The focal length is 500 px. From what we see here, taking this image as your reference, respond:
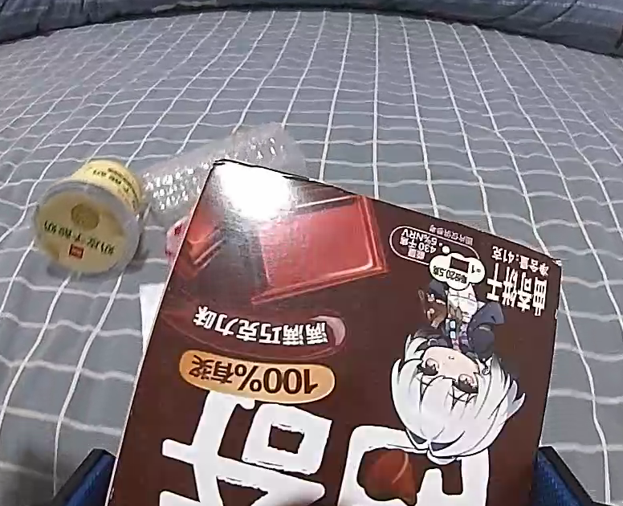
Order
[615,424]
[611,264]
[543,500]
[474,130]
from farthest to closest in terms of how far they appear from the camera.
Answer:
[474,130] > [611,264] > [615,424] > [543,500]

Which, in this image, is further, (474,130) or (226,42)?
(226,42)

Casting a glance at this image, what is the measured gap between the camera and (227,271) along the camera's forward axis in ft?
0.343

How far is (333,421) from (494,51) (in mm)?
819

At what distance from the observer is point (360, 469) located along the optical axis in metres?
0.090

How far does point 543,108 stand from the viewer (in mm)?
551

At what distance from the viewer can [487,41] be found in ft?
2.614

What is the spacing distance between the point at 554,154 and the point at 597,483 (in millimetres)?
345

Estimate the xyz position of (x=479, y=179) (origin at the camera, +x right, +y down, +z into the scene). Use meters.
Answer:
(0.140, -0.064, 0.397)

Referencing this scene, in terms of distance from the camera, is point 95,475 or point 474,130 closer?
point 95,475

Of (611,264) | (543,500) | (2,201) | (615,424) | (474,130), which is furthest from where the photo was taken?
(474,130)

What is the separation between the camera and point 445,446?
0.305 ft

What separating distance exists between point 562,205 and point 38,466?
416 millimetres

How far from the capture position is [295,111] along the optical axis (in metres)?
0.503

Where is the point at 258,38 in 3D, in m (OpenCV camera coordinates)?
(-0.086, -0.349, 0.745)

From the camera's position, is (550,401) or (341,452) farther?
(550,401)

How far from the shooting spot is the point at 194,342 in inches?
3.83

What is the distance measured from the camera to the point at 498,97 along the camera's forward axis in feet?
1.861

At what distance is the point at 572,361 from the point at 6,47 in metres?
1.141

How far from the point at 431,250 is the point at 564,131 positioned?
0.486 m

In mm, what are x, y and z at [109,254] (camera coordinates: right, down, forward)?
(-138, -2, 319)

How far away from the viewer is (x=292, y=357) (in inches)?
3.84

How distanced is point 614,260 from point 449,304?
0.968 ft
